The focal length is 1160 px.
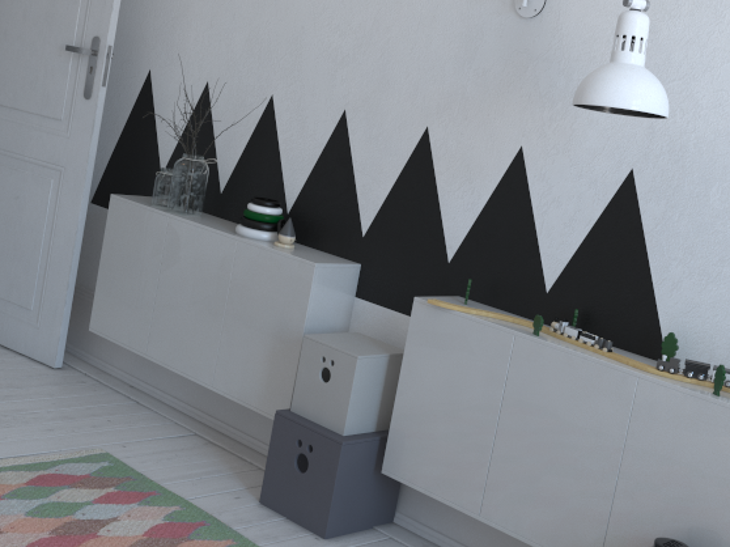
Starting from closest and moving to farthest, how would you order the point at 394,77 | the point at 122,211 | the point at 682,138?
the point at 682,138, the point at 394,77, the point at 122,211

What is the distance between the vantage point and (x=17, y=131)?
4023 millimetres

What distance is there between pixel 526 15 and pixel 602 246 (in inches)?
24.3

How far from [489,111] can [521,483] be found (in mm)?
930

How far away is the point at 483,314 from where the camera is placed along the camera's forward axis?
2.78 metres

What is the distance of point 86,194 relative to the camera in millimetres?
3846

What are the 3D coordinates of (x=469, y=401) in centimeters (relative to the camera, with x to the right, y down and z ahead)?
(25, 30, 275)

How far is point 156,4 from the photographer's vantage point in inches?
153

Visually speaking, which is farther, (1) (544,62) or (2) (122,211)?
(2) (122,211)

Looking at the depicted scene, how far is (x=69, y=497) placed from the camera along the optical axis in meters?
2.86

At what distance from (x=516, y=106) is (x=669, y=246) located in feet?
1.81

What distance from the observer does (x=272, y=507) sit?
9.97 ft

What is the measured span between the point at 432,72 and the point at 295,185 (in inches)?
23.4

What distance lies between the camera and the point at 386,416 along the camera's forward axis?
119 inches

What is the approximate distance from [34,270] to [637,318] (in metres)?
2.20

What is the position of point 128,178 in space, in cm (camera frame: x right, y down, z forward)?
(-81, -33, 398)

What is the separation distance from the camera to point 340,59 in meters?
3.30

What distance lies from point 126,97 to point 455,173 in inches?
58.8

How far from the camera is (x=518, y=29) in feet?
9.43

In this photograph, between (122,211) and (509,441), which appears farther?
(122,211)

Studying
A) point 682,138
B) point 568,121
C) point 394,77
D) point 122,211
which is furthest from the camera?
point 122,211

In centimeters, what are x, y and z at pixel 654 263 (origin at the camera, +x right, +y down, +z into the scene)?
(66, -2, 262)

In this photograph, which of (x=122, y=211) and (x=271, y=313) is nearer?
(x=271, y=313)
